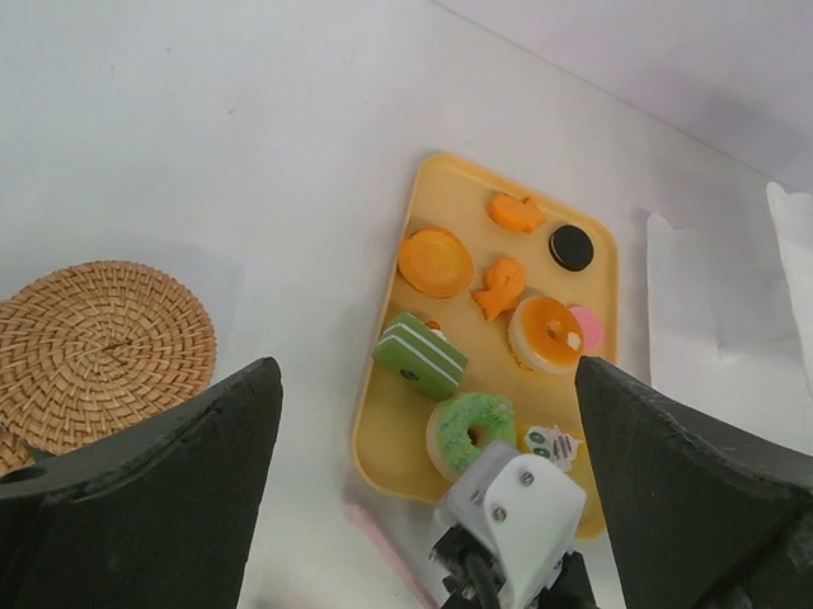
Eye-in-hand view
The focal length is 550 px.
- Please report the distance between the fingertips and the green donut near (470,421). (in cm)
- Approx. 25.4 cm.
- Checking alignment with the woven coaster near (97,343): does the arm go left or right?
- Left.
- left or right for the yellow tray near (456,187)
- Right.
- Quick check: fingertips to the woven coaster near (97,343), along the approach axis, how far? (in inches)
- Approx. 2.8 in.
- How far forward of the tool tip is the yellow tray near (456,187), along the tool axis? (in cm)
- Approx. 33.1 cm.
